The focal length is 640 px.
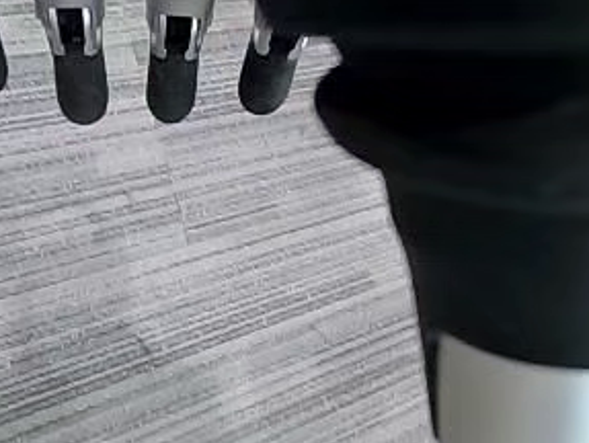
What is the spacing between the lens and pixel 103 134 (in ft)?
2.012

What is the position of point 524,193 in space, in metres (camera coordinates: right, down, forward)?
(0.019, -0.002, 0.060)

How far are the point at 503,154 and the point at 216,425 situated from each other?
0.624m

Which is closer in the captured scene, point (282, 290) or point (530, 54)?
point (530, 54)

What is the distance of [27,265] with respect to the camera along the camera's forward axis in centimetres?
55.5

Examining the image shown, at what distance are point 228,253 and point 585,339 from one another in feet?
1.993

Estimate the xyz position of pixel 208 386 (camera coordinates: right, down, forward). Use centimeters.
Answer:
(-8.7, 16.5, 63.7)

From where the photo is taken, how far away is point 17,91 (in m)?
0.572

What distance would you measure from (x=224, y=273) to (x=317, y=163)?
0.569 feet

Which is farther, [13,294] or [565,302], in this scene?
[13,294]

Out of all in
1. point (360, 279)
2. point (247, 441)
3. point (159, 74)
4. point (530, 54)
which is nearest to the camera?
point (530, 54)

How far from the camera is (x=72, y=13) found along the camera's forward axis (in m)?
0.146

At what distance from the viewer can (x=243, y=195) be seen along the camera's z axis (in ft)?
2.251

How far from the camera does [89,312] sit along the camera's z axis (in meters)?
0.582

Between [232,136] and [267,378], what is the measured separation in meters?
0.258

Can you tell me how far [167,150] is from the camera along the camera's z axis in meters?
0.646

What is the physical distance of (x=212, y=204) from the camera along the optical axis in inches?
26.19

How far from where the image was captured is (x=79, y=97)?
0.577 feet

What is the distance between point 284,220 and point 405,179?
2.107ft

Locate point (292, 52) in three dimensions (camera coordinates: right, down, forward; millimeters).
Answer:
(-1, -43, 164)

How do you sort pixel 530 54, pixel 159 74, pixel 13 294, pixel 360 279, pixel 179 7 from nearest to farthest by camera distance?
pixel 530 54 → pixel 179 7 → pixel 159 74 → pixel 13 294 → pixel 360 279

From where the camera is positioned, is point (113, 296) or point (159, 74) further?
point (113, 296)

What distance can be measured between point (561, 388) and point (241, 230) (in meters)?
0.613
